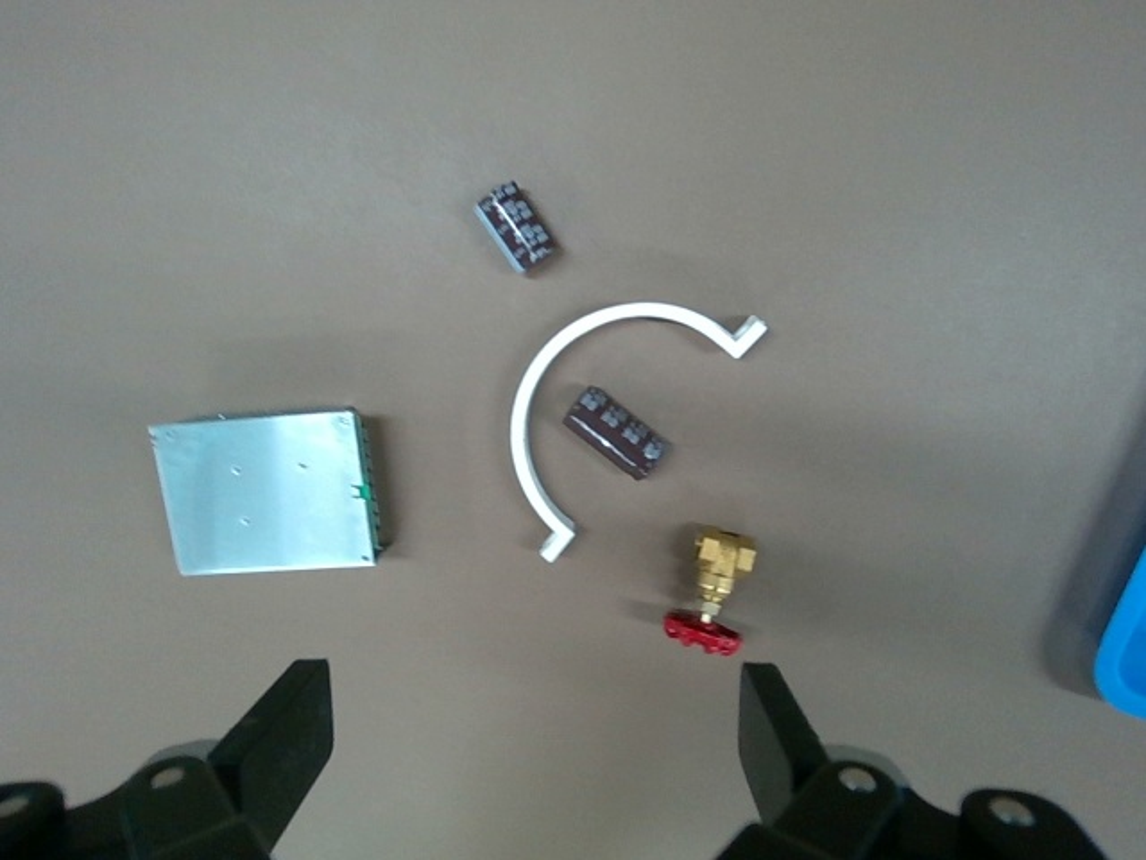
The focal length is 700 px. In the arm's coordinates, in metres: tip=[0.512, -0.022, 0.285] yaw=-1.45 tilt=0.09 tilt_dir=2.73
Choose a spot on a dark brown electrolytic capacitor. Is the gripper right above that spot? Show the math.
Dark brown electrolytic capacitor: pixel (598, 420)
Spot straight below the gripper: (582, 460)
Error right in the image ≈ 0.011 m
Error up in the image ≈ 0.030 m
Image right, in the arm's axes = (cos(yaw), sin(yaw)) = (cos(-1.45), sin(-1.45)) = (0.121, -0.993)
Image up, in the arm's axes = (-sin(yaw), cos(yaw)) = (0.993, 0.121)
Move = error right × image right + error up × image up = 0.011 × (0.121, -0.993) + 0.030 × (0.993, 0.121) = (0.031, -0.007) m
Goal = tip + move = (0.512, -0.022) + (0.031, -0.007) = (0.543, -0.029) m
Distance to move = √(0.031² + (-0.007)²) = 0.032 m
Lined up (within 0.02 m)? 0.032 ≥ 0.02, so no
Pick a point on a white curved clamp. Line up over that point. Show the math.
White curved clamp: pixel (749, 332)
Spot straight below the gripper: (582, 460)
Error right in the image ≈ 0.100 m
Error up in the image ≈ 0.082 m
Image right, in the arm's axes = (cos(yaw), sin(yaw)) = (cos(-1.45), sin(-1.45)) = (0.121, -0.993)
Image up, in the arm's axes = (-sin(yaw), cos(yaw)) = (0.993, 0.121)
Move = error right × image right + error up × image up = 0.100 × (0.121, -0.993) + 0.082 × (0.993, 0.121) = (0.094, -0.089) m
Goal = tip + move = (0.512, -0.022) + (0.094, -0.089) = (0.606, -0.111) m
Distance to move = √(0.094² + (-0.089)²) = 0.129 m
Lined up before moving (within 0.02 m)? 0.129 ≥ 0.02, so no
